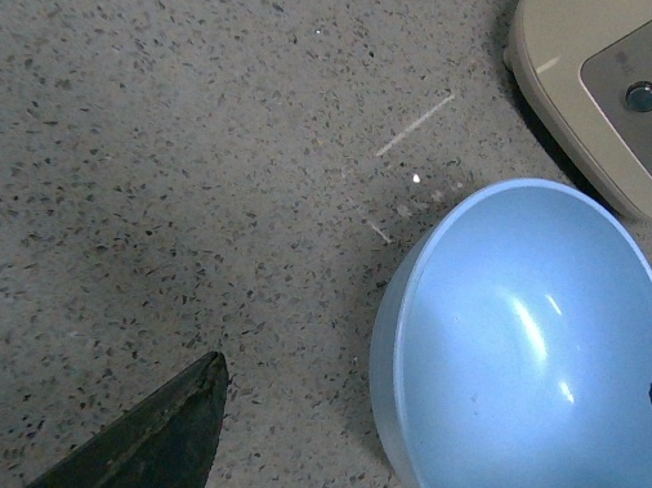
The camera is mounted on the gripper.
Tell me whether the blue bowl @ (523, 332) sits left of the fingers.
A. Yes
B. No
B. No
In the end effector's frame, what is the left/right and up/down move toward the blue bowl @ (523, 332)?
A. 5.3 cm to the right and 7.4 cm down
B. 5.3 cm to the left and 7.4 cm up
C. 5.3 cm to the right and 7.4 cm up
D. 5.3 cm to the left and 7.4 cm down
A. 5.3 cm to the right and 7.4 cm down
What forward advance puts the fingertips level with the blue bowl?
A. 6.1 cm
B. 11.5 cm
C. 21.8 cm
B. 11.5 cm
